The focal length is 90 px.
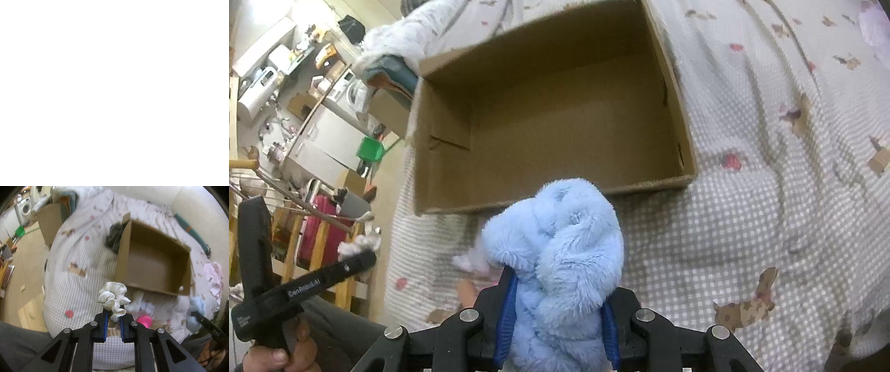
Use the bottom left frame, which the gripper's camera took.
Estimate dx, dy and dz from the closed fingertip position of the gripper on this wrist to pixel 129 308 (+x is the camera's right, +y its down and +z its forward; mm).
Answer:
(44, 34, 104)

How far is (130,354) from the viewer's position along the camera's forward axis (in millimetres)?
189

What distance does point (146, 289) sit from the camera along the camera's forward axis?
0.214m

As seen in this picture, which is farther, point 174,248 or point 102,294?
point 174,248

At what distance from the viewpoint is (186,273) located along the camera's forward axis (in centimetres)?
27.3

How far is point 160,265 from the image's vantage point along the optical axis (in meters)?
0.335

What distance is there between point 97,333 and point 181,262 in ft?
1.384

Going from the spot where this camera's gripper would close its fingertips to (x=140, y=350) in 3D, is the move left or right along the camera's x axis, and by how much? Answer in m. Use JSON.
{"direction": "right", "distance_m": 0.018}

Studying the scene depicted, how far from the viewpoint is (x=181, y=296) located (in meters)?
0.310

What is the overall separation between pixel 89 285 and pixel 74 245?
0.179m

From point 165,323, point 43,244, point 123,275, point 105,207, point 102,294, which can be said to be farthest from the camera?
point 43,244

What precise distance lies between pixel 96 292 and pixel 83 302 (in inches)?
1.92

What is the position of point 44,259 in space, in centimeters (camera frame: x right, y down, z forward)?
(-80.8, -27.3, 76.5)

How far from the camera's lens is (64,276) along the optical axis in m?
0.249

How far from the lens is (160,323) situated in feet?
0.830

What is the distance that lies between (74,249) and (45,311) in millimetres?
243

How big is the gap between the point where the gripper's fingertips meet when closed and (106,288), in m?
0.030

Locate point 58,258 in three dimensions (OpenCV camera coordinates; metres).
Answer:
(-0.212, -0.097, 0.284)

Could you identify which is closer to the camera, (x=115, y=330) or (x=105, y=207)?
(x=115, y=330)

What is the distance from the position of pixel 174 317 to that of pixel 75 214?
695 mm

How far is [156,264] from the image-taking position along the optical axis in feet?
1.087

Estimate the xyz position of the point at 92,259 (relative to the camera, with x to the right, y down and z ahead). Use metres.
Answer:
(-0.076, -0.084, 0.298)

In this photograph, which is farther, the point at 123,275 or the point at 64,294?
the point at 64,294

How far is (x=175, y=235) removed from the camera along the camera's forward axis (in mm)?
627

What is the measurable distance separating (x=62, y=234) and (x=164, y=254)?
49.1 cm

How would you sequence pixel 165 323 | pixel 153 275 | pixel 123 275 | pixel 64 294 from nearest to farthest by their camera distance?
1. pixel 123 275
2. pixel 64 294
3. pixel 165 323
4. pixel 153 275

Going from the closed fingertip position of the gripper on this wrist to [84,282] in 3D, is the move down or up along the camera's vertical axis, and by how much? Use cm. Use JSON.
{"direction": "up", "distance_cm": 3.7}
